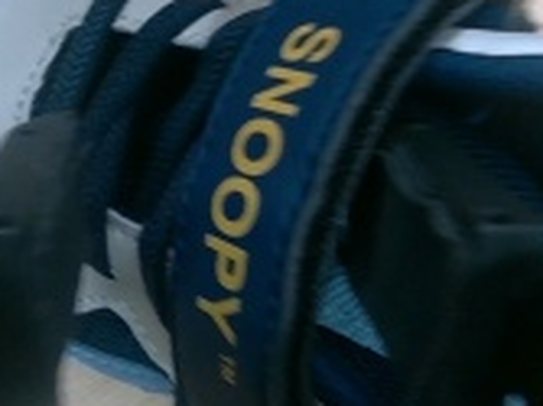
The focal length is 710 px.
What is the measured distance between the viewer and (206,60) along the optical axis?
0.106m

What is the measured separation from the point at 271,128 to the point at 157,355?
0.047 metres

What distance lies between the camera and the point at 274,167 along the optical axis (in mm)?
82

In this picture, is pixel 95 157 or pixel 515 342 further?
pixel 95 157

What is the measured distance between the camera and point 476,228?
74 mm

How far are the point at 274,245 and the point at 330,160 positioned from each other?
1.1 cm

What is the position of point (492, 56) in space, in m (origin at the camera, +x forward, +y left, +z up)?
(0.089, -0.026, 0.018)

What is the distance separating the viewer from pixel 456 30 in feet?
0.301

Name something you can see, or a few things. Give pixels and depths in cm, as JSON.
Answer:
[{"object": "navy shoe", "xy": [167, 105], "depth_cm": 11.2}]

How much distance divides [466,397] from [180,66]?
0.206 ft

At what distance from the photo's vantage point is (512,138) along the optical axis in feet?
0.314

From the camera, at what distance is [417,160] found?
0.085 metres

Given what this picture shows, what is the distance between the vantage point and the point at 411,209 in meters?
0.080

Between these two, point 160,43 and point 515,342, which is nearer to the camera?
point 515,342

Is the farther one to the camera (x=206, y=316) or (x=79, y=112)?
(x=79, y=112)

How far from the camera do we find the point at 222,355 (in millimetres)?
88

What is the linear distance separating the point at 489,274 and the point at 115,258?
5.6 cm

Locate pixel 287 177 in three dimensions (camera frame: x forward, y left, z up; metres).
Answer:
(0.081, -0.002, 0.003)
